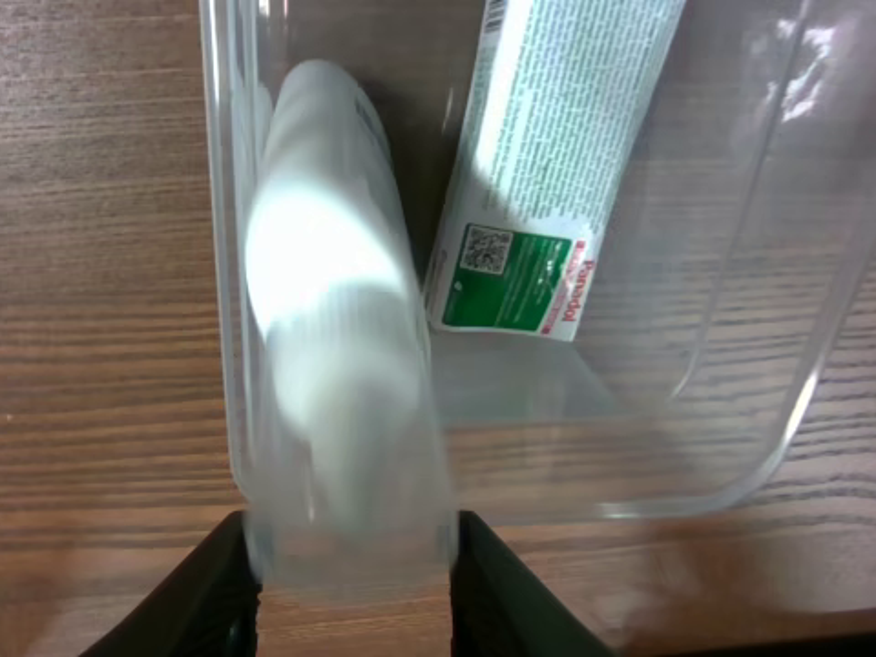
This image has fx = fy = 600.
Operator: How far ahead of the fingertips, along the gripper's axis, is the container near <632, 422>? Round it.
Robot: ~5 in
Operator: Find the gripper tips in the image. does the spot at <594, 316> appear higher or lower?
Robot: higher
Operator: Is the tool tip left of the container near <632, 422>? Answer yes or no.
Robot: yes
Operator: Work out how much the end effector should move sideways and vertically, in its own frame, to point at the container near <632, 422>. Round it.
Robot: 5 in to the right; 3 in down
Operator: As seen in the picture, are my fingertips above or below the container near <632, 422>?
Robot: below
